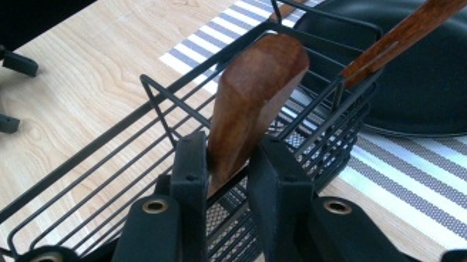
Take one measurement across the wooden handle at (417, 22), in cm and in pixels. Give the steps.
Actual span ~ 1.1 cm
Opposite edges: (411, 14), (426, 35)
Span in pixels = sqrt((426 - 411)**2 + (35 - 14)**2) = 26 px
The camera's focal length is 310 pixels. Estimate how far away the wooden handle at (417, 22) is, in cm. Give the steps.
Distance = focal length * actual span / span in pixels = 310 * 1.1 / 26 = 13.1 cm
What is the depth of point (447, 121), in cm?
25.3
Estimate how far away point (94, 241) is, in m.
0.267
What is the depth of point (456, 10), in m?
0.116
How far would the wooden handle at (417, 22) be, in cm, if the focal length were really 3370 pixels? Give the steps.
Distance = focal length * actual span / span in pixels = 3370 * 1.1 / 26 = 142.6 cm
